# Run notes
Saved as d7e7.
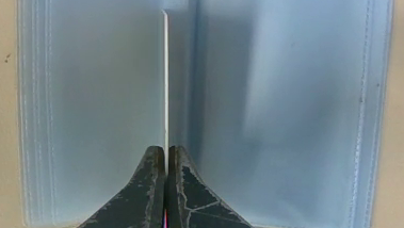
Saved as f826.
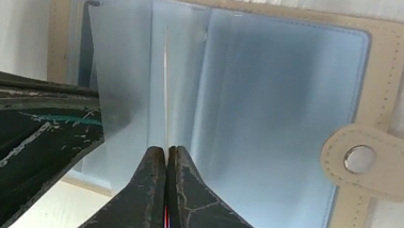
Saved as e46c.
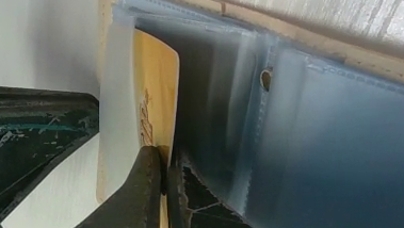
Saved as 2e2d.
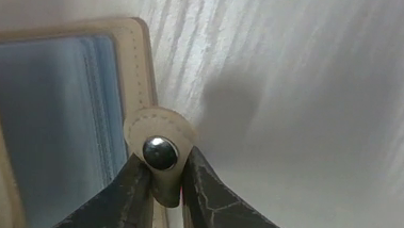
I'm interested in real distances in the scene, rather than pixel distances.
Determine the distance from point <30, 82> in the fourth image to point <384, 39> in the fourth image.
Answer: About 10.8 cm
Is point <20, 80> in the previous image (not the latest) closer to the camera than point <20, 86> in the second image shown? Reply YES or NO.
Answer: NO
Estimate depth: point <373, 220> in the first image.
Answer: About 16.8 cm
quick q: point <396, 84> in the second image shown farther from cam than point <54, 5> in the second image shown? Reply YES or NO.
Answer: NO
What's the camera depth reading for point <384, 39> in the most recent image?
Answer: About 12.5 cm
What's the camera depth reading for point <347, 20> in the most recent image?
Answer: About 12.6 cm
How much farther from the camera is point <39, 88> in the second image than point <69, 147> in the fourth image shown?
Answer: 3.1 cm
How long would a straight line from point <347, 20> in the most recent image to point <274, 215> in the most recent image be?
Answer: About 6.3 cm
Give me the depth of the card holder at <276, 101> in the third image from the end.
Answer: About 18.5 cm
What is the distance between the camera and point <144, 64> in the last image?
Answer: About 14.5 cm
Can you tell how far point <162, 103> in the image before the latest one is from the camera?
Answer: About 14.1 cm
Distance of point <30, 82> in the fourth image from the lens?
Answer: About 14.9 cm
